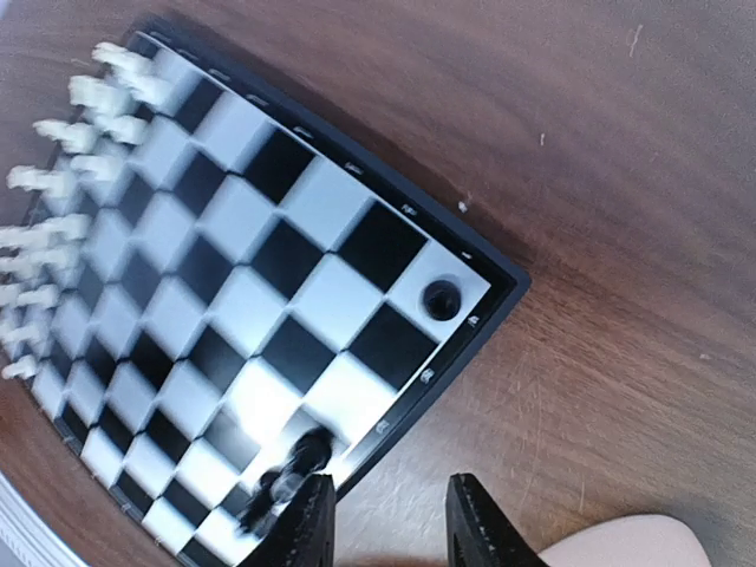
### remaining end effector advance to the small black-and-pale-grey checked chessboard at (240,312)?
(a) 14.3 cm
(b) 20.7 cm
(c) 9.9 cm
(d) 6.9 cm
(c)

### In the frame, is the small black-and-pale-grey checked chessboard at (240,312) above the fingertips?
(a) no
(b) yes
(b)

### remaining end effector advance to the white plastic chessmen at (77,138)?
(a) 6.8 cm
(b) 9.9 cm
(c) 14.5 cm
(c)

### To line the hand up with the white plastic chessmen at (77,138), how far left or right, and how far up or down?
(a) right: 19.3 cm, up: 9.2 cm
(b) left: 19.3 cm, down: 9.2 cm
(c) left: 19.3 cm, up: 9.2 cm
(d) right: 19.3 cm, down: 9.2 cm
(c)

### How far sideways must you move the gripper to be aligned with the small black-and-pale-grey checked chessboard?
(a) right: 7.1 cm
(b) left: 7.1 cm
(b)

